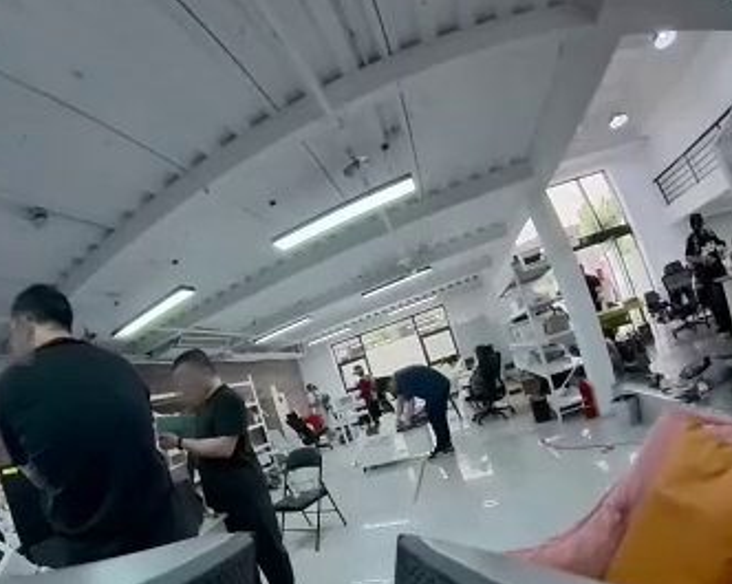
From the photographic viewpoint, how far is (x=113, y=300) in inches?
125.87

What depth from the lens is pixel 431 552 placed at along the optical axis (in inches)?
2.80

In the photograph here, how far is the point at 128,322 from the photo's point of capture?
3038 millimetres

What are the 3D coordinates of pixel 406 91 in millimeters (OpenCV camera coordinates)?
(288, -1356, 2208)

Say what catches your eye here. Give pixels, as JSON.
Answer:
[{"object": "cushion", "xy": [711, 516]}]

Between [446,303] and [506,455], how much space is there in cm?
271.2

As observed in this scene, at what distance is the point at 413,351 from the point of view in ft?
16.76

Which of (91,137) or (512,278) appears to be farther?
(512,278)

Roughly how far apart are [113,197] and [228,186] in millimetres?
840

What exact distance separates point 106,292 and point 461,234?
4805 millimetres

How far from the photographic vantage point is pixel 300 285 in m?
4.88

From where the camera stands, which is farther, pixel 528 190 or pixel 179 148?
pixel 528 190

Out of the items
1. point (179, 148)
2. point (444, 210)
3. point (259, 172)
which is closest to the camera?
point (179, 148)

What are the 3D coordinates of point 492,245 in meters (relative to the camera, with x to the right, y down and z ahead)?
(2.033, -0.786, 5.421)

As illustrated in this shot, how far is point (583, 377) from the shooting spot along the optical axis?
3.70 m

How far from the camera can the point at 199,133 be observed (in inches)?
74.55

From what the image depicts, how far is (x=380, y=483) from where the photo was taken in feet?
10.98

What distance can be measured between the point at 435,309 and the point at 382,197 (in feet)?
10.00
